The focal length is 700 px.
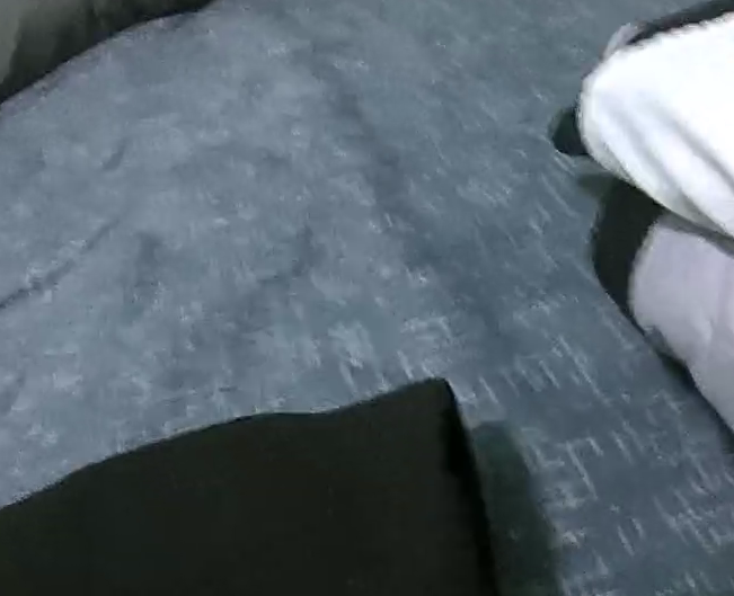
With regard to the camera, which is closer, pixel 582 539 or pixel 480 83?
pixel 582 539

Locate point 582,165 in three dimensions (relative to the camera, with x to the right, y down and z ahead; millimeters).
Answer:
(76, -52, 247)

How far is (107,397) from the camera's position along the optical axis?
8.93 inches

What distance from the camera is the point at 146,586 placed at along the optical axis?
0.459ft

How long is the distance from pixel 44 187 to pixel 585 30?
306 millimetres

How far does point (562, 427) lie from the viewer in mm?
164

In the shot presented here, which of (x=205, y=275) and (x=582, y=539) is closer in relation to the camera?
(x=582, y=539)

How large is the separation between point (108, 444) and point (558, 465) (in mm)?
138

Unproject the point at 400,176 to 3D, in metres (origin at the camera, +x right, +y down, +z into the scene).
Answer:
(0.012, -0.048, 0.269)

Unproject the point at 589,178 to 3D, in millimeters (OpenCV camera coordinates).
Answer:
(76, -46, 239)

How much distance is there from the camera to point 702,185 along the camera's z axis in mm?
115

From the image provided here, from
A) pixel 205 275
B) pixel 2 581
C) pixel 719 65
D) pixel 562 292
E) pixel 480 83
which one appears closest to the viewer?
pixel 719 65

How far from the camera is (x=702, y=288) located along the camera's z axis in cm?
12.3

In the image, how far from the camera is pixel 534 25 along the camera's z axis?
0.348 m

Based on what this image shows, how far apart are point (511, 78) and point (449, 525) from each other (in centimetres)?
23.9

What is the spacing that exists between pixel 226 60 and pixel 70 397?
0.273 meters

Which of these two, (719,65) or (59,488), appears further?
(59,488)

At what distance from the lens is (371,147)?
29.4 cm

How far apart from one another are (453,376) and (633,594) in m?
0.078

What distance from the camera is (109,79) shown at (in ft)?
1.584

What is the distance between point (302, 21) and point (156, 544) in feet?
1.239

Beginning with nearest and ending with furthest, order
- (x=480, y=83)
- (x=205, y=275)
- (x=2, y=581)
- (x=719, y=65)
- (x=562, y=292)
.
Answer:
(x=719, y=65)
(x=2, y=581)
(x=562, y=292)
(x=205, y=275)
(x=480, y=83)

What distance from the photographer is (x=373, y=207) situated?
0.259m
